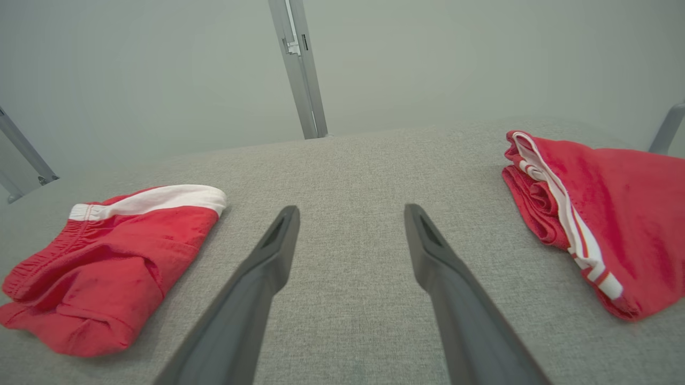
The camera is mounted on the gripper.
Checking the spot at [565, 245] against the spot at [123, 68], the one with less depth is the spot at [565, 245].
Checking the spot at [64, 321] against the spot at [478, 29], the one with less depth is the spot at [64, 321].
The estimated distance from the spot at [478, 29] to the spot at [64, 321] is 32.1 inches.
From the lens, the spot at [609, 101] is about 26.0 inches away.
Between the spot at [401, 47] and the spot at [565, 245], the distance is 23.3 inches.
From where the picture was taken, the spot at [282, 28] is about 24.5 inches away.
